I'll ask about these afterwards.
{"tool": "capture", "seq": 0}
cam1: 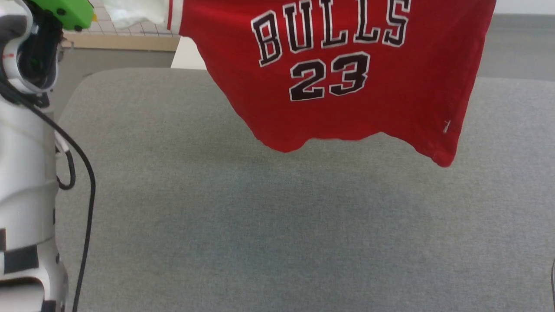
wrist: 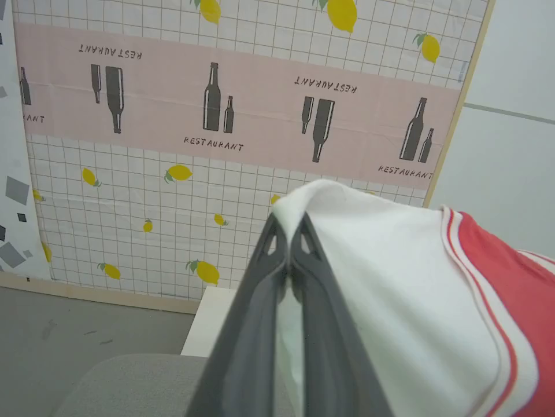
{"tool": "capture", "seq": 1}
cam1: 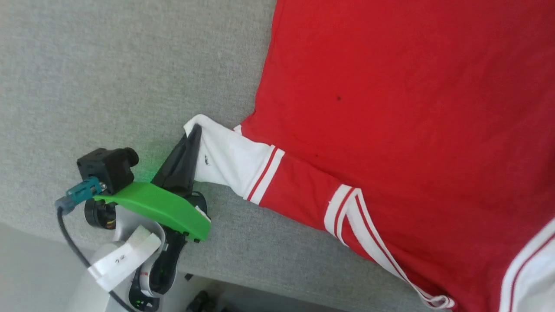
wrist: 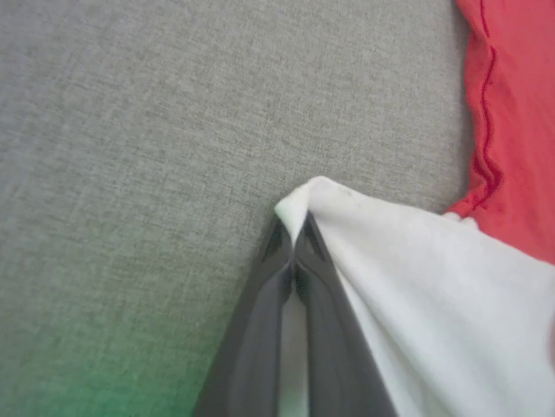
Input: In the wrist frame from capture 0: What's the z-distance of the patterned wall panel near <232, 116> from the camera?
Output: 78.8 cm
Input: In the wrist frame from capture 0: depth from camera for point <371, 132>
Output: 81.2 cm
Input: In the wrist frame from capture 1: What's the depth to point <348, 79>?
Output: 11.7 cm
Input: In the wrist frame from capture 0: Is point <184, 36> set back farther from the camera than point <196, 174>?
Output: nope
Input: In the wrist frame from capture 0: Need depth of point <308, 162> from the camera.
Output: 84.4 cm
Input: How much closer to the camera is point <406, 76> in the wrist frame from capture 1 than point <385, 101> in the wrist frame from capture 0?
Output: 65.4 cm
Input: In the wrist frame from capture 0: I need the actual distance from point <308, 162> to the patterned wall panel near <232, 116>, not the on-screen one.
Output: 25.9 cm
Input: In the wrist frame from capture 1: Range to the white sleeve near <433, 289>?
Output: 9.9 cm
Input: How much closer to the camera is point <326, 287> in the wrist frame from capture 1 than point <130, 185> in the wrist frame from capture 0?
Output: 79.3 cm
